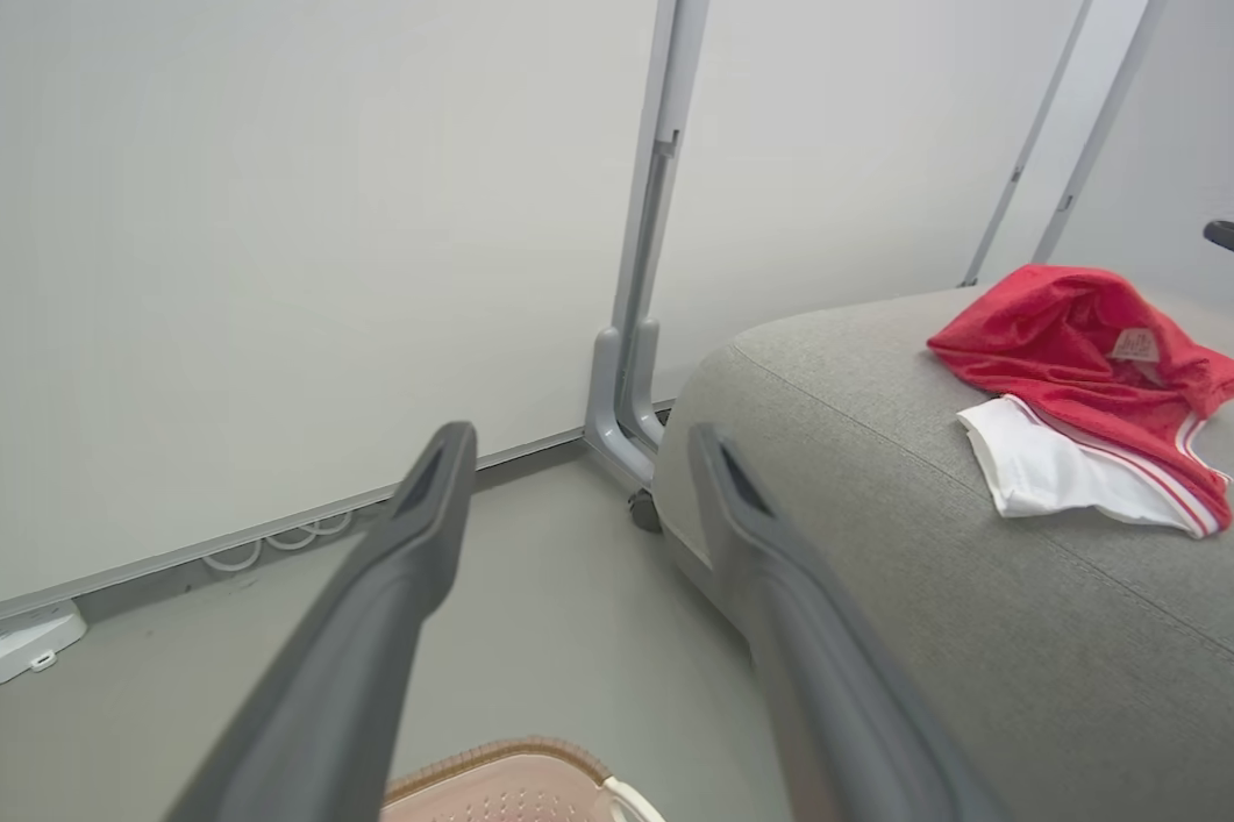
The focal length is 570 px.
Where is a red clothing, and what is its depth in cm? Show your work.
Location: (1058, 342)
Edges: (1075, 439), (1154, 309)
Span in the image = sqrt((1154 - 1075)**2 + (439 - 309)**2) = 152 px
Actual span ~ 10.4 cm
Depth = focal length * actual span / span in the image = 570 * 10.4 / 152 = 39.0 cm
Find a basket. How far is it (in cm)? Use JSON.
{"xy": [526, 786], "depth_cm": 39.3}
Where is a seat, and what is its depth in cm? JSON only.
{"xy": [1120, 652], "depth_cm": 31.0}
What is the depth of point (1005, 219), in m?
1.341
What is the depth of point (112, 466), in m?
0.505
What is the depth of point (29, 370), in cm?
43.5
